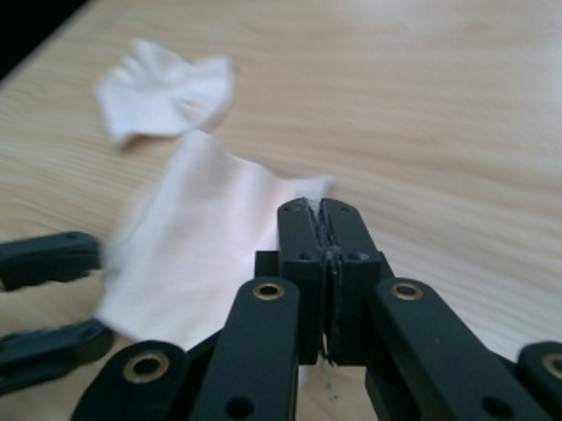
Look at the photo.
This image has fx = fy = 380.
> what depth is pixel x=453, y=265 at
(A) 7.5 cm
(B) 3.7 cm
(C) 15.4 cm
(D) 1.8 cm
C
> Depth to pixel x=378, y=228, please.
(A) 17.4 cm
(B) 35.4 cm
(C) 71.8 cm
A
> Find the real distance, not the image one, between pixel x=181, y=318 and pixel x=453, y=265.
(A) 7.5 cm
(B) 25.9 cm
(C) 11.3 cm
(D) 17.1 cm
C
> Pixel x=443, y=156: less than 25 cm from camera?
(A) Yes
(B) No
A
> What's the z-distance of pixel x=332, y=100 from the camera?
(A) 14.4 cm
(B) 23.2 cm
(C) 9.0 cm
B
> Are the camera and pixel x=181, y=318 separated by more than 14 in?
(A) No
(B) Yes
A
